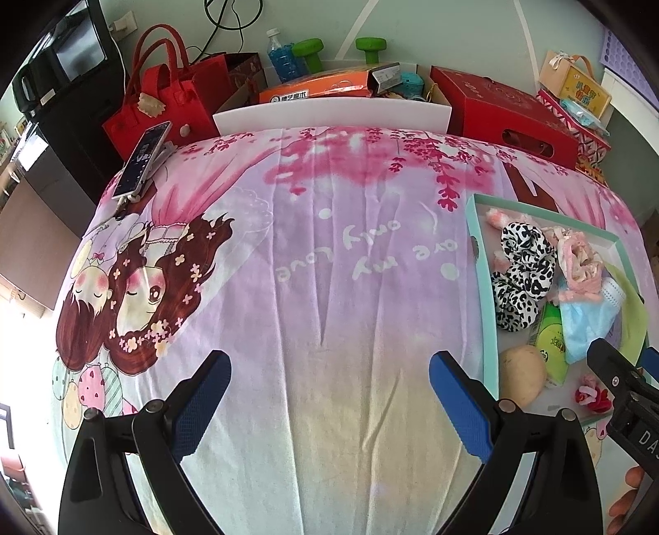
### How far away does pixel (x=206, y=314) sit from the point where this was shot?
Around 20.9 cm.

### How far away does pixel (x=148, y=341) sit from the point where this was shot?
Around 19.9 cm.

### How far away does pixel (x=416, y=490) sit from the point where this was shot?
Around 13.2 cm.

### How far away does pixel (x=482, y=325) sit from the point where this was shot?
Around 18.1 cm.

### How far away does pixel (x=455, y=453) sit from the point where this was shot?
Around 14.1 cm.

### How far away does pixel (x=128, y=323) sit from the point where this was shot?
Around 21.1 cm.

